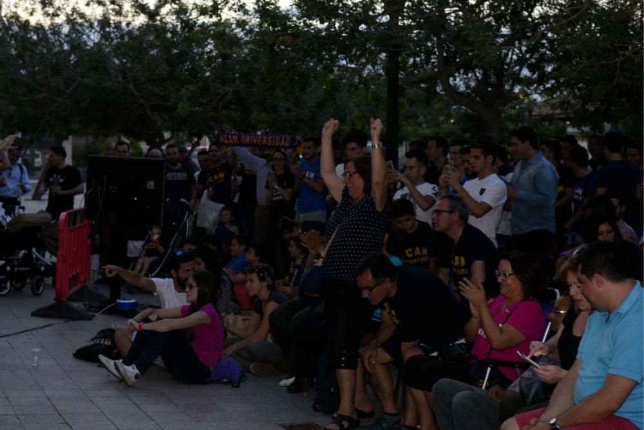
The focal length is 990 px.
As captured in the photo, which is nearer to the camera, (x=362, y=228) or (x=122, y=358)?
(x=362, y=228)

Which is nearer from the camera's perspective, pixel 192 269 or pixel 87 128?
pixel 192 269

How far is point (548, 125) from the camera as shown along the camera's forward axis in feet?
57.8

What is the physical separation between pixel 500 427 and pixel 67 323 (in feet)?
22.3

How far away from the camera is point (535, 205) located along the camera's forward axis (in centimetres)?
929

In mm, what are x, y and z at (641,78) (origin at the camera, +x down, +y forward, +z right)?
(-1503, 10961, 3536)

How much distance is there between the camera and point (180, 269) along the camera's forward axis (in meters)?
9.40

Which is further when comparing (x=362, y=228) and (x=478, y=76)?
(x=478, y=76)

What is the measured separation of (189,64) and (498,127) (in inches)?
362

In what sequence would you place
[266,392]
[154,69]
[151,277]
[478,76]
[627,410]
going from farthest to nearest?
[154,69], [478,76], [151,277], [266,392], [627,410]

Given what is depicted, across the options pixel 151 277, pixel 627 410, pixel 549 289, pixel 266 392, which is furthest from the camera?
pixel 151 277

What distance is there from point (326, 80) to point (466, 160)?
7.70ft

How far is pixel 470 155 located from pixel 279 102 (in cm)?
880

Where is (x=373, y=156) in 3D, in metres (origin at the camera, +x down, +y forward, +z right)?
(-0.41, 6.95, 0.36)

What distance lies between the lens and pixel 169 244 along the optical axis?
13.2 metres

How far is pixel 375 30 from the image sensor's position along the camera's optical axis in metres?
10.4

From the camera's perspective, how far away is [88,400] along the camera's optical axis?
25.7ft

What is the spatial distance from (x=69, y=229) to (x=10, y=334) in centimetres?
180

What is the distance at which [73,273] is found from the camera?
1209cm

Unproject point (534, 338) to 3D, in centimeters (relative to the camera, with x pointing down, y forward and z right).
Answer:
(78, 627, 134)

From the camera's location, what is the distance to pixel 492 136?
1207 cm

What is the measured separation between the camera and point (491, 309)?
6.62 m

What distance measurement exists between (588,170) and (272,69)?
3761 millimetres
